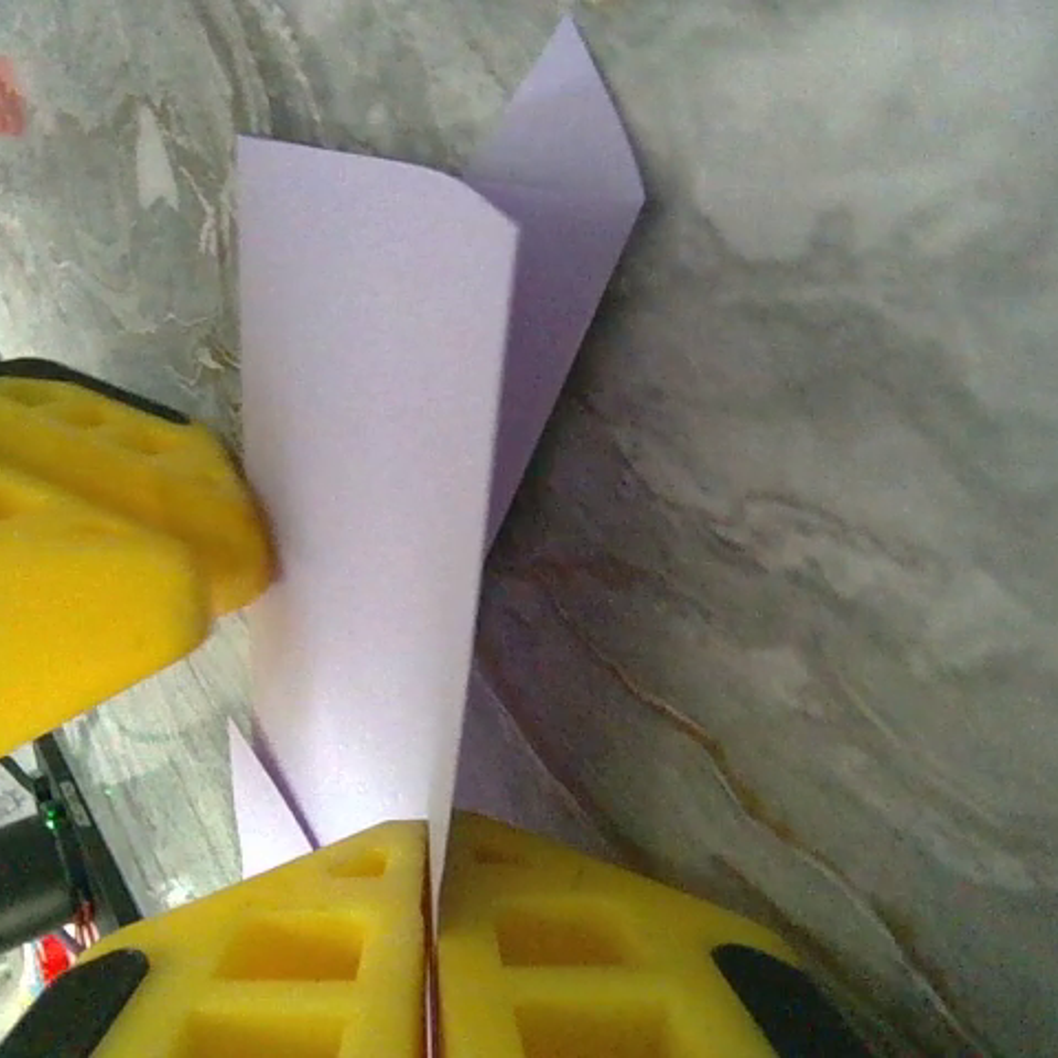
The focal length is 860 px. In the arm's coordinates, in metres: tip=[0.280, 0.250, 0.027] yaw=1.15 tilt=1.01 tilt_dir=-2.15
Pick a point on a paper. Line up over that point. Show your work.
Paper: pixel (375, 441)
Going straight down, the gripper lands at: (525, 814)
Error right in the picture: about -0.020 m
Error up in the picture: about 0.042 m
Picture right, in the arm's axes = (cos(yaw), sin(yaw)) = (cos(1.15), sin(1.15)) = (0.408, 0.913)
Picture up, in the arm's axes = (-sin(yaw), cos(yaw)) = (-0.913, 0.408)
Move = error right * picture right + error up * picture up = -0.020 * (0.408, 0.913) + 0.042 * (-0.913, 0.408) = (-0.047, -0.001) m
New position = tip + move = (0.280, 0.250) + (-0.047, -0.001) = (0.233, 0.249) m
Length of the move = sqrt((-0.047)^2 + (-0.001)^2) = 0.047 m
Already lined up (within 0.02 m)? 0.047 >= 0.02, so no
